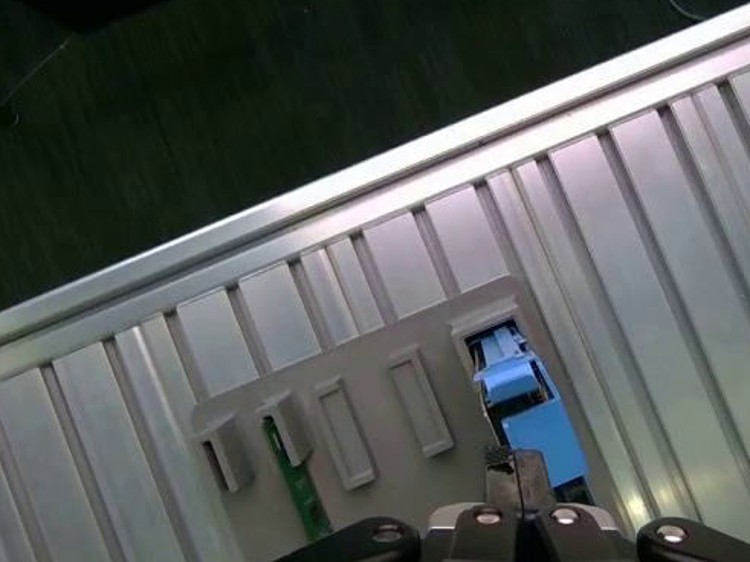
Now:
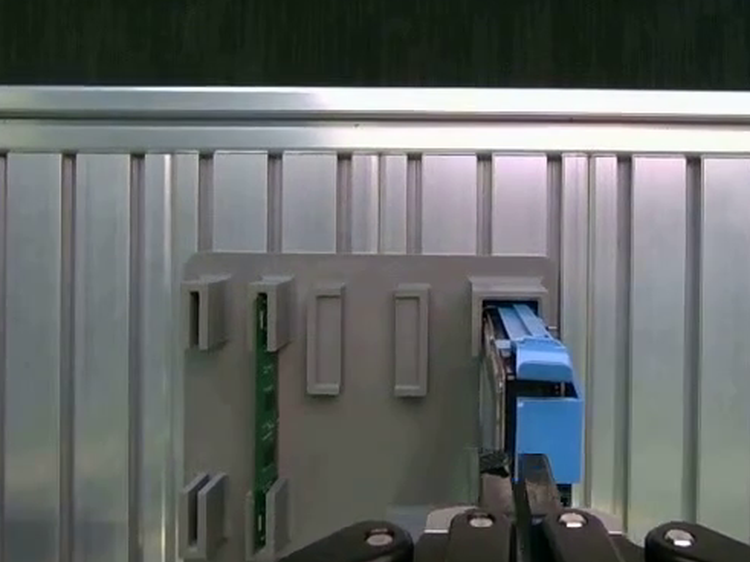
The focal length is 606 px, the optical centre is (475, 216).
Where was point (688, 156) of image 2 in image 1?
[596, 132]
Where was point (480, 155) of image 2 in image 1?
[413, 209]
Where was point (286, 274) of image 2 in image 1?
[284, 389]
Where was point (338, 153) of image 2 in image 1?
[287, 261]
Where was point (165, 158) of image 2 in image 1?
[134, 330]
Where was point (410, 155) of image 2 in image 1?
[351, 235]
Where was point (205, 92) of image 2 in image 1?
[146, 257]
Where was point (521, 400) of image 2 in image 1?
[505, 421]
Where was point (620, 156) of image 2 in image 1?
[537, 157]
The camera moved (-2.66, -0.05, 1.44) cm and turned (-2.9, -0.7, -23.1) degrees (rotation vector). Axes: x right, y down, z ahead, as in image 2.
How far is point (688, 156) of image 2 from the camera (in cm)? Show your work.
Same point in image 1: (596, 132)
Lens distortion: small
Without the rotation = (596, 132) rotated by (2.9, 0.7, 23.1) degrees = (634, 157)
Shift in x = 634 − 688 = -54 px
Pixels from centre = 634 − 475 = 159 px
Depth = (focal length × move right − pixels from centre × move ahead) ÷ shift = (606 × (-2.66) − 159 × 1.44) ÷ (-54) = (-1611.96 − 228.96) ÷ (-54) = -1840.92 ÷ (-54) = 34.1 cm
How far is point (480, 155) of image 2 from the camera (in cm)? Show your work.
Same point in image 1: (413, 209)
Lens distortion: small
Without the rotation = (413, 209) rotated by (2.9, 0.7, 23.1) degrees = (434, 157)
Shift in x = 434 − 480 = -46 px
Pixels from centre = 434 − 475 = -41 px
Depth = (focal length × move right − pixels from centre × move ahead) ÷ shift = (606 × (-2.66) − (-41) × 1.44) ÷ (-46) = (-1611.96 − (-59.04)) ÷ (-46) = -1552.92 ÷ (-46) = 33.8 cm
